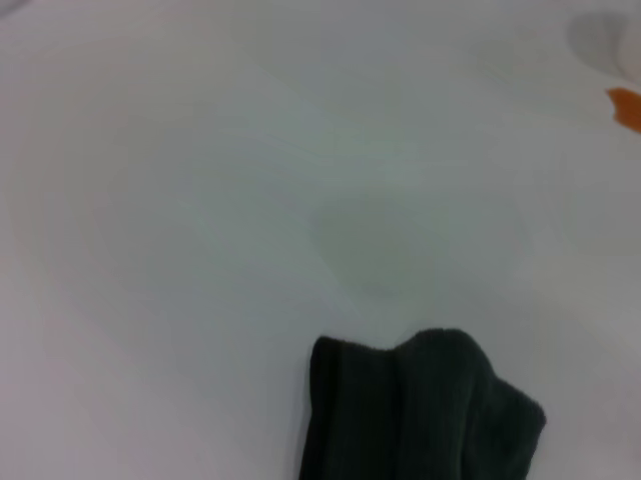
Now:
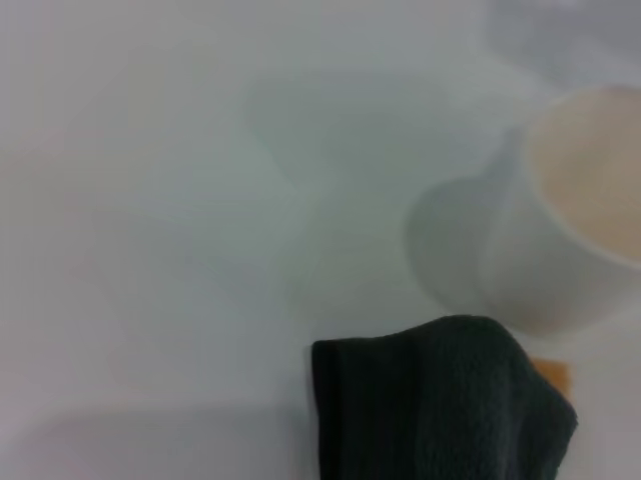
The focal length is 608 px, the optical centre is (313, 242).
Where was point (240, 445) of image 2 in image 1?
[456, 103]
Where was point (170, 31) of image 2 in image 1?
out of view
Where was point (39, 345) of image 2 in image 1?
[335, 42]
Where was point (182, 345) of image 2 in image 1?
[419, 56]
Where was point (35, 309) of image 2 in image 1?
[331, 27]
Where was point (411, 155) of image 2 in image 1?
out of view
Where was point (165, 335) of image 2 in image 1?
[408, 50]
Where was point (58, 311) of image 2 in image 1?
[345, 30]
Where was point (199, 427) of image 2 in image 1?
[430, 91]
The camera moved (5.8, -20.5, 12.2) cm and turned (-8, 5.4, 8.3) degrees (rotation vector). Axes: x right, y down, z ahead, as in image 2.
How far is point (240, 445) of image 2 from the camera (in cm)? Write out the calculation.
Same point in image 1: (456, 103)
Lens distortion: small
With the camera's turn undone = (456, 103) rotated by (8, -5.4, -8.3) degrees = (374, -3)
Parallax in y = -3 - 445 = -448 px
Pixels from centre = -3 - 242 = -245 px
Depth = (focal length · move down - pixels from centre · move ahead) / parallax = (608 · (-20.5) - (-245) · 12.2) / (-448) = (-12464 - (-2989)) / (-448) = -9475 / (-448) = 21.1 cm
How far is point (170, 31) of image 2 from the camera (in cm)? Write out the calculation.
Same point in image 1: out of view, so can't triangulate
Depth ≈ 30.1 cm
